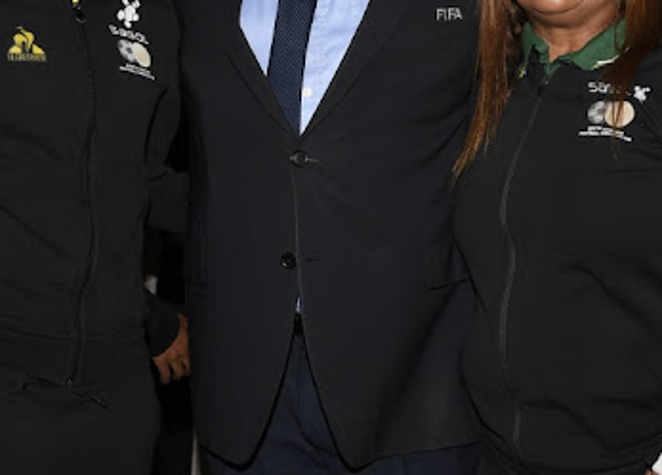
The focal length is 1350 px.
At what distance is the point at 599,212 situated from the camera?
1.91m

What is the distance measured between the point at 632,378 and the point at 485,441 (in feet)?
0.88

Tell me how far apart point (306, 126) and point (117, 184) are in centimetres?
31

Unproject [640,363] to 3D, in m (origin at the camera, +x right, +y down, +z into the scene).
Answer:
(0.43, 0.17, 1.91)

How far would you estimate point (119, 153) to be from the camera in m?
1.90

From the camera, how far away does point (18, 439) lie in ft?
5.85

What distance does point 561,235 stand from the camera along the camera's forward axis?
1.93m

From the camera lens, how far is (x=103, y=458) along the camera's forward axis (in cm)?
185

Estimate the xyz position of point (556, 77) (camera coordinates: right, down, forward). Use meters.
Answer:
(0.34, -0.24, 2.02)

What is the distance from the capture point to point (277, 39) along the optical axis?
2064 millimetres

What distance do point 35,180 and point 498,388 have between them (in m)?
0.72

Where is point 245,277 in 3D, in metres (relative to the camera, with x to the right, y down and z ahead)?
(-0.13, 0.06, 2.06)

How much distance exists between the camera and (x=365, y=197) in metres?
2.02

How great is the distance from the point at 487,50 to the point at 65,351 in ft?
2.56

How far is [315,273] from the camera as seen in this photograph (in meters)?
2.02

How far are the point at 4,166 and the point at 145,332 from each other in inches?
16.4

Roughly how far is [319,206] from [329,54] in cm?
24

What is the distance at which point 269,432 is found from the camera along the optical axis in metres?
2.10
